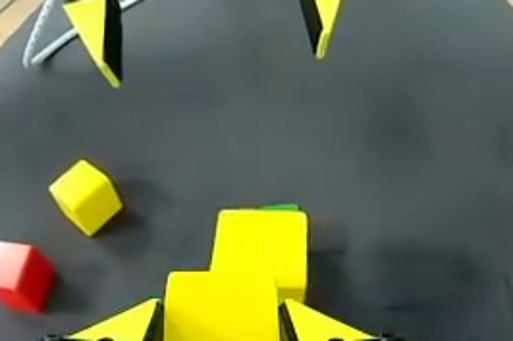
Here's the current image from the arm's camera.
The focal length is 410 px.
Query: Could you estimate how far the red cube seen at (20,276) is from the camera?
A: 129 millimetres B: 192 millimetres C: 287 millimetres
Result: B
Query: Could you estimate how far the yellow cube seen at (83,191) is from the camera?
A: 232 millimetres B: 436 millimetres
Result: A
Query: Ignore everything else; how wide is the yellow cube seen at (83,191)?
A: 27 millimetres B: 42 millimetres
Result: B
